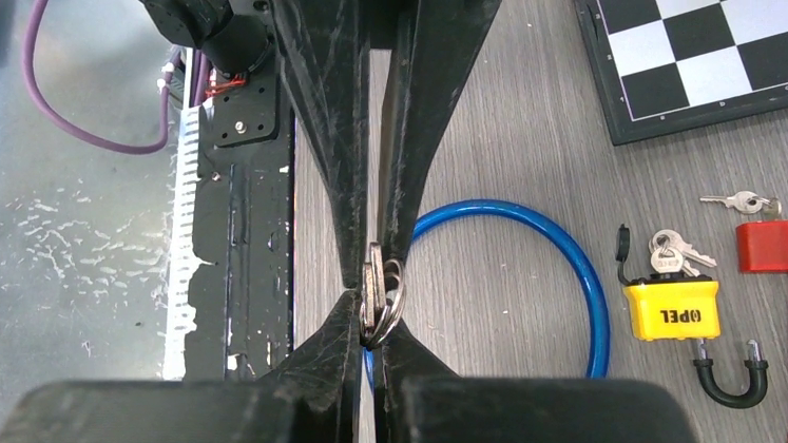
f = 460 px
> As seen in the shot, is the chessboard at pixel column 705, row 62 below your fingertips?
No.
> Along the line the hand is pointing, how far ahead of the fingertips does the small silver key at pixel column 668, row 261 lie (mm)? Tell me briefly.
100 millimeters more.
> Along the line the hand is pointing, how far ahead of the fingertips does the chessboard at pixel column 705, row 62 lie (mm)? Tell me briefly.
214 millimeters more.
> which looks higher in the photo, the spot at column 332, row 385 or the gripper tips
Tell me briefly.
In the photo, the gripper tips appear higher than the spot at column 332, row 385.
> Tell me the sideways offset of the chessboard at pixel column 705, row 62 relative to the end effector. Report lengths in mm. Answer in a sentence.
My estimate is 225 millimeters to the right.
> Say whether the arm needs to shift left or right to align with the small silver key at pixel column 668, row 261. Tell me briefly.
Right, as far as I can tell.
